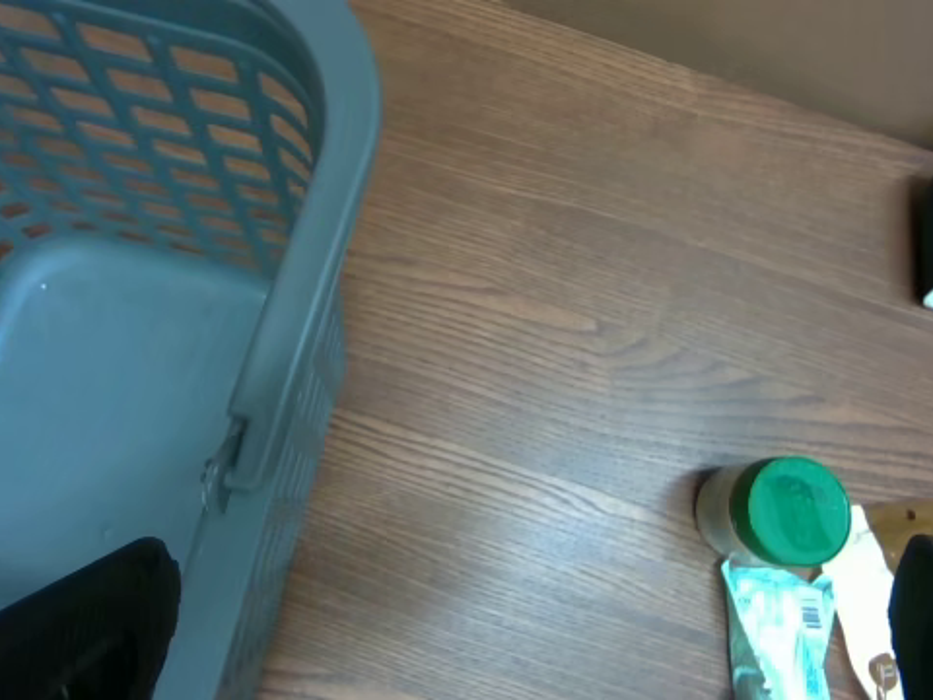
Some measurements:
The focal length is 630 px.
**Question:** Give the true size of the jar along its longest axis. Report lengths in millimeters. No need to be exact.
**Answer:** 97

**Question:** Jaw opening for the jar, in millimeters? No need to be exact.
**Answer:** 61

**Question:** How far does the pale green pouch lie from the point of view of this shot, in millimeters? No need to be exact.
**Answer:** 421

